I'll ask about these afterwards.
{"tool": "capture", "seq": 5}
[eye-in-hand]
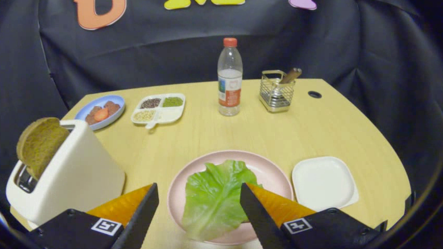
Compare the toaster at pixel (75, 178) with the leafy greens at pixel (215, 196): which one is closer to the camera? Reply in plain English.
the toaster

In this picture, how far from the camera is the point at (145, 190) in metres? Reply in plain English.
That's 0.118 metres.

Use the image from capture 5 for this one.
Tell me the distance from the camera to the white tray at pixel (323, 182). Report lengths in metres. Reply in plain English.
0.269 metres or so.

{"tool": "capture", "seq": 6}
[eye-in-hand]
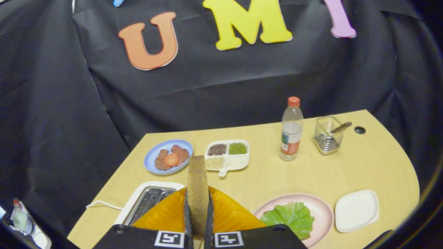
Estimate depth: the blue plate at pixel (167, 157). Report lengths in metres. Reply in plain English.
The blue plate at pixel (167, 157) sits about 0.586 metres away.

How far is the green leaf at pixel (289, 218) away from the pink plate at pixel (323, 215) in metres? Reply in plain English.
It comes to 0.097 metres.

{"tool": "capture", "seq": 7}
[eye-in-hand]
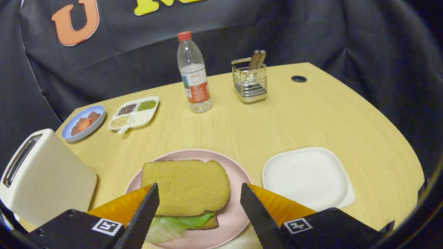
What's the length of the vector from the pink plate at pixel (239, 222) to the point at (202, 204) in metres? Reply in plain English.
0.065 metres

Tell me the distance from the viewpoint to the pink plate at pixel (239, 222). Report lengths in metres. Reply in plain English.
That's 0.194 metres.

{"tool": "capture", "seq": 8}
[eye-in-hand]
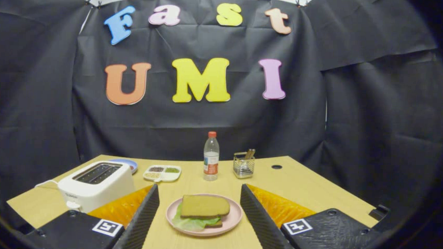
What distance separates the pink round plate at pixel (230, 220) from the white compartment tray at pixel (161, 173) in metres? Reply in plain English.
Straight line: 0.395 metres.

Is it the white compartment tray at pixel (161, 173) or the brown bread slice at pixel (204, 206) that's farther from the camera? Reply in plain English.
It's the white compartment tray.

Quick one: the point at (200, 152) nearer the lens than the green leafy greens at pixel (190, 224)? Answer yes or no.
no

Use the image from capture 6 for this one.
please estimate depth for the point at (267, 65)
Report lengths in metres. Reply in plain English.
Roughly 0.710 metres from the viewpoint.

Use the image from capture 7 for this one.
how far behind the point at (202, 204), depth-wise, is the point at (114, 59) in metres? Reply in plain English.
0.407 metres, approximately.

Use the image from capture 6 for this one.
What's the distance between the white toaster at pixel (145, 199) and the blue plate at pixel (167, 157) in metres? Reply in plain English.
0.320 metres or so.

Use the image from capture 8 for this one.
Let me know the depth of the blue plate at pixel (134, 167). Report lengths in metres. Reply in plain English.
It's roughly 0.669 metres from the lens.

